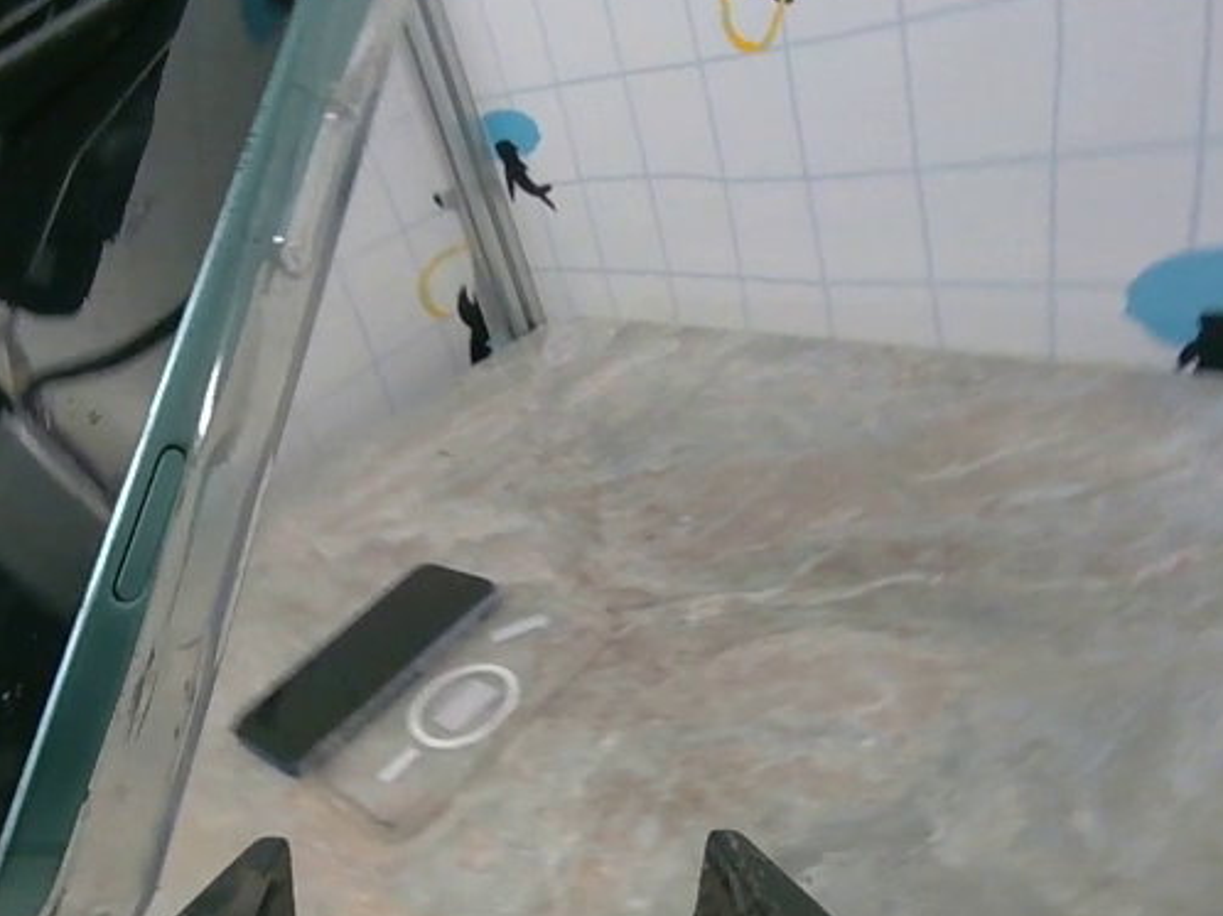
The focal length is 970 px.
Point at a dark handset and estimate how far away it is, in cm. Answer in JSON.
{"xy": [359, 661], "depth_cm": 50.0}
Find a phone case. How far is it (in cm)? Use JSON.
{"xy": [212, 435], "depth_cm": 10.1}
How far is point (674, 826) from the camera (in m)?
0.35
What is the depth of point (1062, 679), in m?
0.35
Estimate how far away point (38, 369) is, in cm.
12.2
